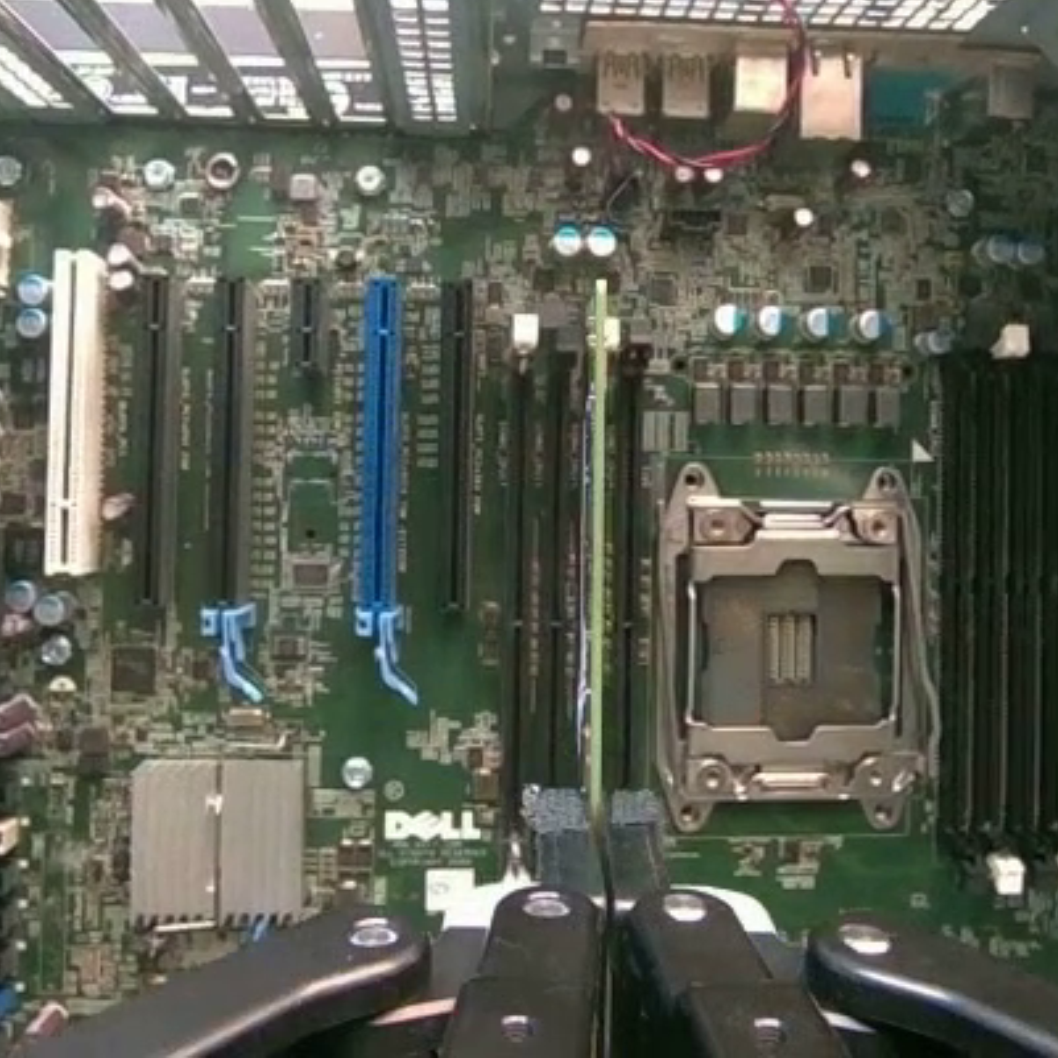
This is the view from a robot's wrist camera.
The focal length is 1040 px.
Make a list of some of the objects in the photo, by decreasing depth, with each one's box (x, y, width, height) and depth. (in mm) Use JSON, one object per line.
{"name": "black RAM slot", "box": [939, 359, 40, 496], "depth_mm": 297}
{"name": "black RAM slot", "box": [604, 348, 42, 441], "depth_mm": 289}
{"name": "black RAM slot", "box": [499, 364, 34, 470], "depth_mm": 289}
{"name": "black RAM slot", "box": [441, 280, 34, 332], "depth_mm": 289}
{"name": "black RAM slot", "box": [288, 277, 37, 100], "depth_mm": 286}
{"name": "black expansion slot", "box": [208, 280, 48, 322], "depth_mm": 285}
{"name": "black RAM slot", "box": [135, 274, 47, 333], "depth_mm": 281}
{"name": "blue expansion slot", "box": [356, 277, 64, 427], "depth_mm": 280}
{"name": "white expansion slot", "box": [45, 251, 63, 324], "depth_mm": 271}

